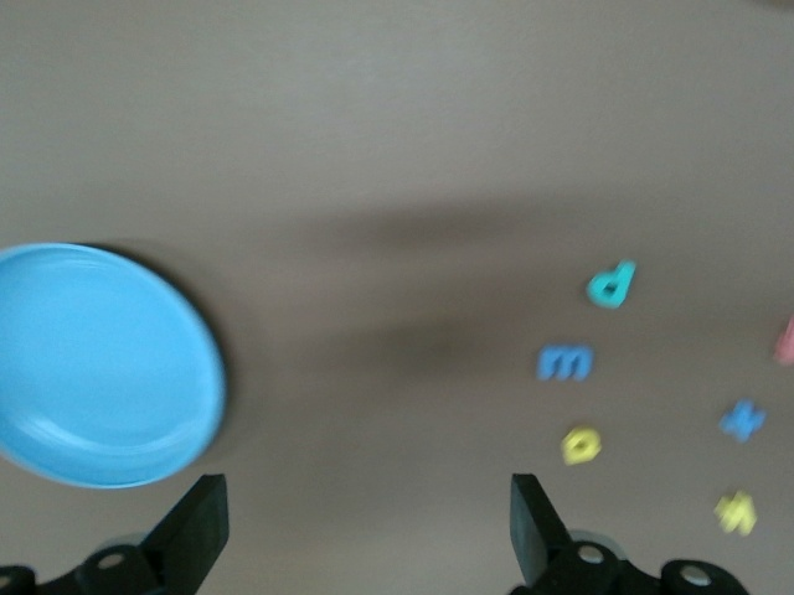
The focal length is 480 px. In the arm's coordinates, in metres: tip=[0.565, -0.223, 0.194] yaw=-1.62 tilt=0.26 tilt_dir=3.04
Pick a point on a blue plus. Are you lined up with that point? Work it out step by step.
Blue plus: pixel (742, 422)
Where the gripper would land: (389, 292)
Offset right in the picture ~ 0.281 m
Offset up in the picture ~ -0.114 m
Picture right, in the arm's axes = (cos(yaw), sin(yaw)) = (cos(-1.62), sin(-1.62)) = (-0.049, -0.999)
Picture up, in the arm's axes = (-sin(yaw), cos(yaw)) = (0.999, -0.049)
Move = offset right * picture right + offset up * picture up = 0.281 * (-0.049, -0.999) + (-0.114) * (0.999, -0.049) = (-0.128, -0.275) m
Goal = tip + move = (0.565, -0.223) + (-0.128, -0.275) = (0.437, -0.498) m
Length of the move = sqrt((-0.128)**2 + (-0.275)**2) = 0.303 m
Lined up (within 0.02 m)? 0.303 >= 0.02, so no
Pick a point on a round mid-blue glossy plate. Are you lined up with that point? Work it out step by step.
Round mid-blue glossy plate: pixel (112, 365)
Where the gripper would land: (389, 292)
Offset right in the picture ~ -0.215 m
Offset up in the picture ~ -0.052 m
Picture right, in the arm's axes = (cos(yaw), sin(yaw)) = (cos(-1.62), sin(-1.62)) = (-0.049, -0.999)
Picture up, in the arm's axes = (-sin(yaw), cos(yaw)) = (0.999, -0.049)
Move = offset right * picture right + offset up * picture up = -0.215 * (-0.049, -0.999) + (-0.052) * (0.999, -0.049) = (-0.041, 0.217) m
Goal = tip + move = (0.565, -0.223) + (-0.041, 0.217) = (0.524, -0.006) m
Length of the move = sqrt((-0.041)**2 + 0.217**2) = 0.221 m
Lined up (within 0.02 m)? 0.221 >= 0.02, so no
